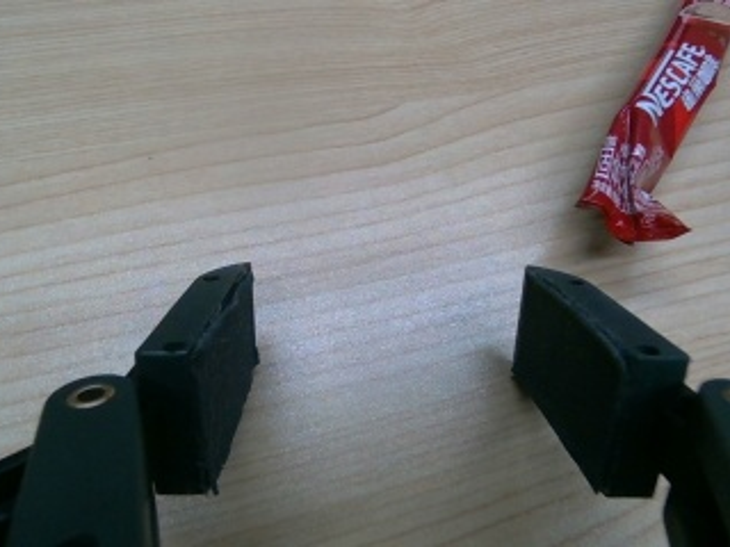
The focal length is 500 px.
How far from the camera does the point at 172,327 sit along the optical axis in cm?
7.0

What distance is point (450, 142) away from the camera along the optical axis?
14.4 centimetres

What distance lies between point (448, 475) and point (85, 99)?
14.5 centimetres

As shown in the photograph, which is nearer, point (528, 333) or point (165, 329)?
point (165, 329)

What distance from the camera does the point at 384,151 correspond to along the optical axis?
0.461 feet

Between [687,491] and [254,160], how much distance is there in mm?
117

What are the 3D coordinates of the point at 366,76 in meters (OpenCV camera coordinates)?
(0.000, -0.062, 0.157)

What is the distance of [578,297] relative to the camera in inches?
3.20

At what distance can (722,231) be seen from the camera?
0.133 m

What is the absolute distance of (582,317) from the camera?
7.6cm

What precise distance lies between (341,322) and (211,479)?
0.051 m

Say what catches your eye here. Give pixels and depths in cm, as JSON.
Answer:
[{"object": "coffee stick", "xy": [658, 126], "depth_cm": 12.9}]

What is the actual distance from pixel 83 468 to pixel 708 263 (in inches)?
5.55

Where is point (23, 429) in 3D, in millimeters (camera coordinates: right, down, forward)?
(-70, 32, 97)

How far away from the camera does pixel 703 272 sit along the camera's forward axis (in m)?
0.126

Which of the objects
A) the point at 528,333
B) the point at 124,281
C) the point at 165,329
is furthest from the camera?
the point at 124,281

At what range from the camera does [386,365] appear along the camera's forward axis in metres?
0.109

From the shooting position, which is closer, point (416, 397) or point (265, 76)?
point (416, 397)
